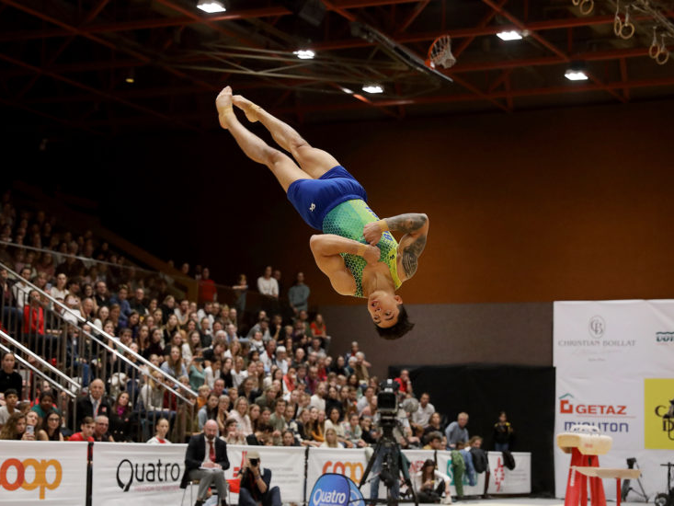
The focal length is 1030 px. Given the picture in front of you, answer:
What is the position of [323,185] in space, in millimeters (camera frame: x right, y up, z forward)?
(-108, 528, 8031)

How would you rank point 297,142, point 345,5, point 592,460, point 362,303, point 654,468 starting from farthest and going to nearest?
point 362,303 > point 654,468 > point 345,5 > point 592,460 > point 297,142

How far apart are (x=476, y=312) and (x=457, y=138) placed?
4.13 meters

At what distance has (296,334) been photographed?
22.4 meters

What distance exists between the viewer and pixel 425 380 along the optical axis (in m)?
24.0

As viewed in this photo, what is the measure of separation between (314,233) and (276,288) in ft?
8.91

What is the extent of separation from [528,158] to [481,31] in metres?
6.13

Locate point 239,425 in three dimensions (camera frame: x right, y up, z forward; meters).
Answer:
(-1.46, -2.58, 15.36)

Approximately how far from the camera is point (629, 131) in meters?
22.8

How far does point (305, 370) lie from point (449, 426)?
3.40 m

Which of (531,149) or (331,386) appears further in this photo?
(531,149)

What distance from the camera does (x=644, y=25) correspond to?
58.8ft

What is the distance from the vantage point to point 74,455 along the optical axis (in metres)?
11.0

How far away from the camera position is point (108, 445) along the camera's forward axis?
11.5 m

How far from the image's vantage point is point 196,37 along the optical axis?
2018cm

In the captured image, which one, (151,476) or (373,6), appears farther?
(373,6)

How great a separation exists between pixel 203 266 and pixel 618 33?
13.9 metres

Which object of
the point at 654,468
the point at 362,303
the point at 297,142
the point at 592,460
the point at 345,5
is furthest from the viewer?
the point at 362,303

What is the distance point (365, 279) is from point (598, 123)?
648 inches

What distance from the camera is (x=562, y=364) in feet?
74.1

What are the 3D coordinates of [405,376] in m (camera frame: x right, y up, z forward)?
(1.48, -2.70, 22.44)

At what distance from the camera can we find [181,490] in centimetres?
1286
